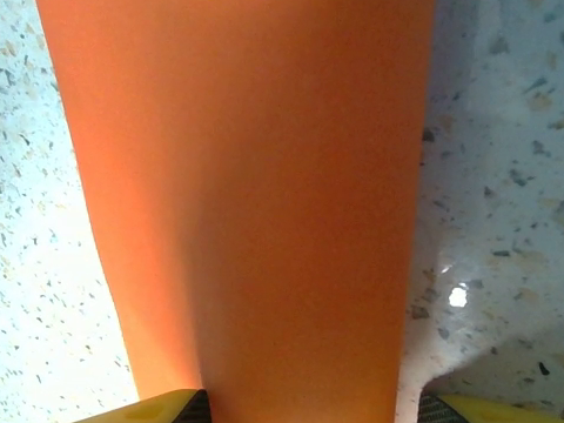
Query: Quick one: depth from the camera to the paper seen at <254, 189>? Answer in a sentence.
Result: The paper seen at <254, 189> appears at a camera distance of 7.8 cm.
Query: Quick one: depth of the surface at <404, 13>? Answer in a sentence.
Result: The surface at <404, 13> appears at a camera distance of 6.1 cm.
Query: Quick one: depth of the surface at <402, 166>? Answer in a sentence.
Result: The surface at <402, 166> appears at a camera distance of 6.9 cm.
